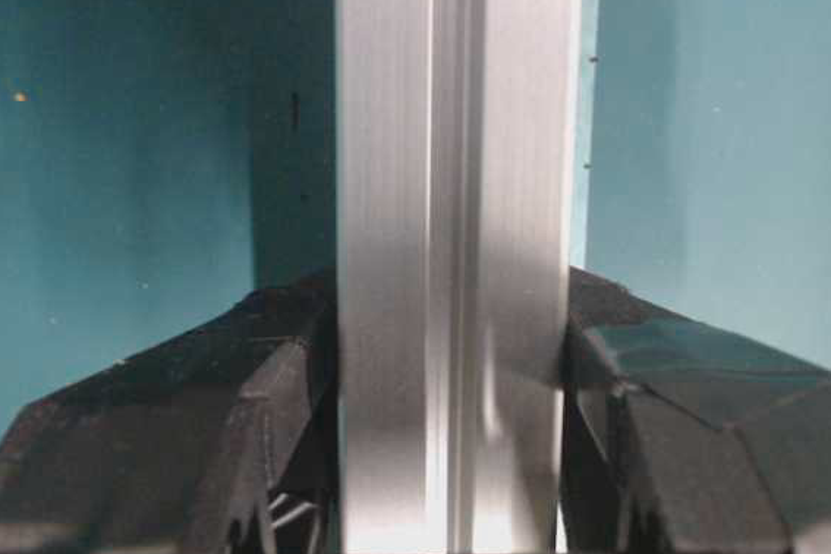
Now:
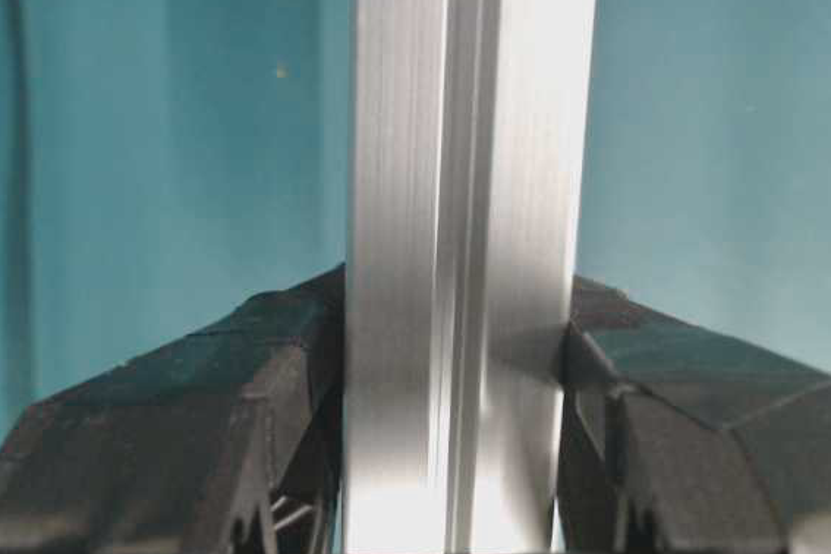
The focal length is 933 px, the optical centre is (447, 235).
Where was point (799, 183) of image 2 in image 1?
out of view
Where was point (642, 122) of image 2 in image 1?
[673, 152]
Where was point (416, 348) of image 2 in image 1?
moved
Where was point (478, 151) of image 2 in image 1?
moved
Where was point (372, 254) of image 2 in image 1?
moved
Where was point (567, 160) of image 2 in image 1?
moved
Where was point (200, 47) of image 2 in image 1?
out of view
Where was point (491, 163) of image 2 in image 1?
moved
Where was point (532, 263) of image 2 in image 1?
moved
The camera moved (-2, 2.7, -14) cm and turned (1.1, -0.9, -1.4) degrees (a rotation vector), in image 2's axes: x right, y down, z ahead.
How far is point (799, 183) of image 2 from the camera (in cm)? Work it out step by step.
Match in image 1: out of view, so can't triangulate
Depth ≈ 31.6 cm
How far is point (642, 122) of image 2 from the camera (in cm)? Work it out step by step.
Match in image 1: (673, 152)
Lens distortion: small
Corrected for the turn = (673, 152) rotated by (-1.1, 0.9, 1.4) degrees = (690, 175)
Shift in y = 175 − 122 = 53 px
Pixels from centre = 175 − 235 = -60 px
Depth = (focal length × move down − pixels from centre × move ahead) ÷ shift = (933 × 2.7 − (-60) × (-14)) ÷ 53 = (2519.1 − 840) ÷ 53 = 1679.1 ÷ 53 = 31.7 cm
